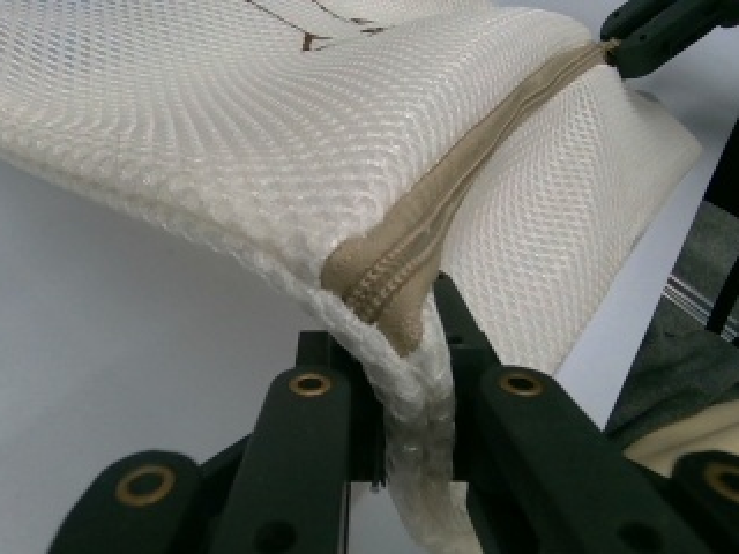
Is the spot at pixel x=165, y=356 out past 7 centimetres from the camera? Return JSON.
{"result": true}
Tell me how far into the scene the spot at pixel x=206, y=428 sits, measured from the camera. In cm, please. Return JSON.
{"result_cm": 12.7}
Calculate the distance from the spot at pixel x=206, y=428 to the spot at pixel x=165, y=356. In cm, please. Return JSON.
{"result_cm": 2.3}
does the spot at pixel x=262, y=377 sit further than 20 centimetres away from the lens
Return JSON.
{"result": false}
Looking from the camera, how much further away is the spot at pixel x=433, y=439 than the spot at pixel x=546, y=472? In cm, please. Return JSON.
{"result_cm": 2.3}
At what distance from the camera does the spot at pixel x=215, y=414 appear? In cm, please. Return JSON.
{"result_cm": 13.0}
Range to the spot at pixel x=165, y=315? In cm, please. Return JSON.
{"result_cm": 14.0}
